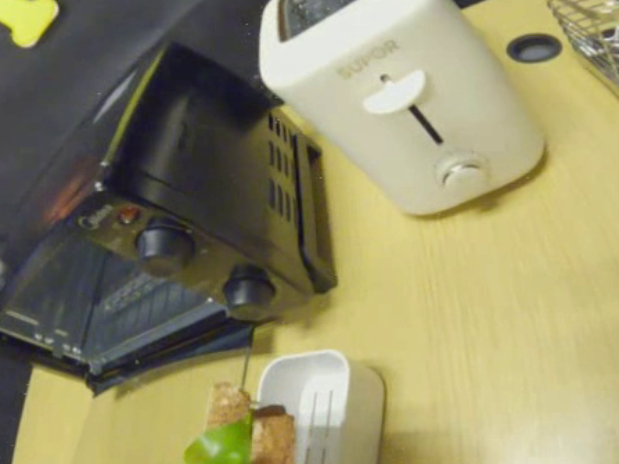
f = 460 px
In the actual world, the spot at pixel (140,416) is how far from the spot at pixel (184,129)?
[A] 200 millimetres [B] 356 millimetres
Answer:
[B]
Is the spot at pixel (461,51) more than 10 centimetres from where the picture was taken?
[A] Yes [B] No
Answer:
[A]
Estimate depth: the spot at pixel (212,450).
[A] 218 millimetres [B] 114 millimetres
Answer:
[B]
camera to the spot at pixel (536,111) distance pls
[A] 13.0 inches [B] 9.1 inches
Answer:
[A]
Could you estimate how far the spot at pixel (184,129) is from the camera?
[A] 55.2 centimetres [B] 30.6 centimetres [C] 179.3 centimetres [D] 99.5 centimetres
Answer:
[B]
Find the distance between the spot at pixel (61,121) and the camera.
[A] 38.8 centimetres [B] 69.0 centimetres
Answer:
[B]
